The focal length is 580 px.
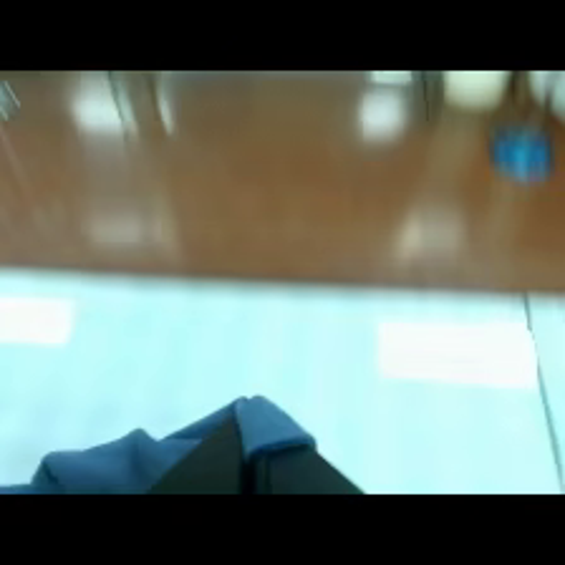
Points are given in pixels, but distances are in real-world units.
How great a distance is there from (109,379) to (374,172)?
0.578 metres

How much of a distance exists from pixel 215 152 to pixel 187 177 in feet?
0.278

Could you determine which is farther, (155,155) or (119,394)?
(155,155)

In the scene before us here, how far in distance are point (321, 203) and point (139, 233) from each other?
0.307 meters

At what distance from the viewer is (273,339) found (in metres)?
0.811

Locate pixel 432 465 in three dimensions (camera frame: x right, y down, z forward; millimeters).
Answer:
(221, 179, 682)

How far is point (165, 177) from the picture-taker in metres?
1.029

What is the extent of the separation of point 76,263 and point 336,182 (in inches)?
18.00

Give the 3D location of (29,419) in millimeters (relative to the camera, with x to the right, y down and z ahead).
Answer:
(-279, 137, 748)

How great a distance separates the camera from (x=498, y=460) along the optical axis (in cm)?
68.1

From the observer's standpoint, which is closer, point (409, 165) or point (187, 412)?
point (187, 412)

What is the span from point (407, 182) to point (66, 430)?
0.677m

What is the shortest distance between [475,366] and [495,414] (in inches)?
2.82

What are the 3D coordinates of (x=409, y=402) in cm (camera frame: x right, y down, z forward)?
(20.9, 11.2, 73.5)

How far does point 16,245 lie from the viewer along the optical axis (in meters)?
0.941

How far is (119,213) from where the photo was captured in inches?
38.53

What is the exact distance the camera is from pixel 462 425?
711mm

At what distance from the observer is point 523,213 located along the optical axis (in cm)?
93.0

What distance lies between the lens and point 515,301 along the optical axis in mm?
826

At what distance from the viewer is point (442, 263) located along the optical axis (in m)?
0.876
